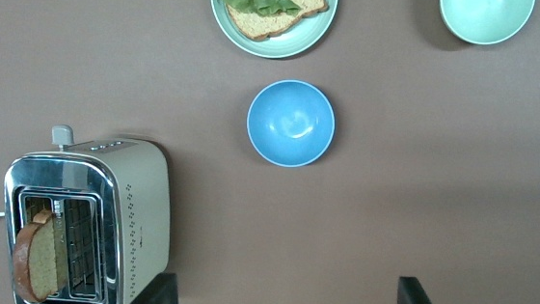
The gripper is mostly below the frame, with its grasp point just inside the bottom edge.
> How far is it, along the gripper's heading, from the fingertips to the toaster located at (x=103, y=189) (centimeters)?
I'd say 31.2 centimeters.
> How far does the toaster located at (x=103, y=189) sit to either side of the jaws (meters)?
0.257 meters left.
